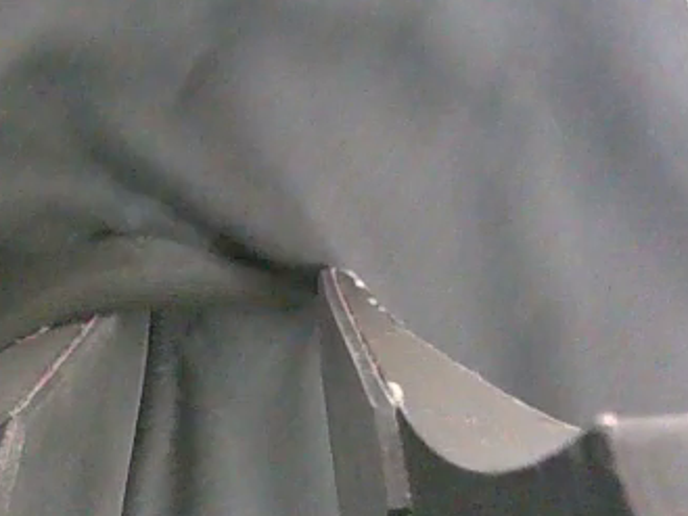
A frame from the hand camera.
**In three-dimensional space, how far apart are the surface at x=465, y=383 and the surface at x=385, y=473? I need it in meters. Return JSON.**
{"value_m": 0.017}

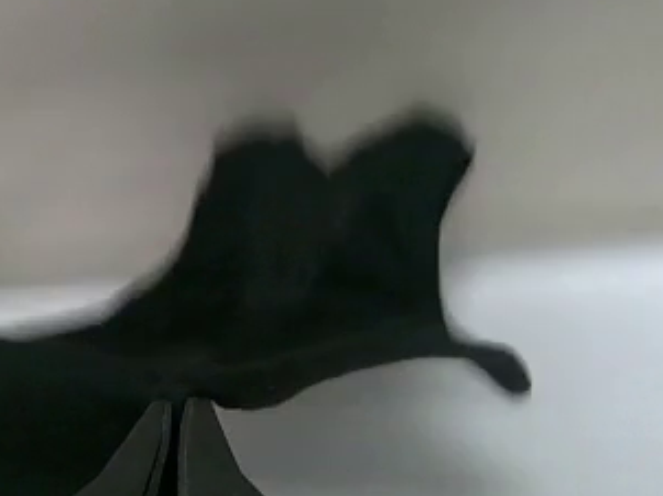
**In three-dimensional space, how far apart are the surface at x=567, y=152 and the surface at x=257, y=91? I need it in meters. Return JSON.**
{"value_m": 0.242}

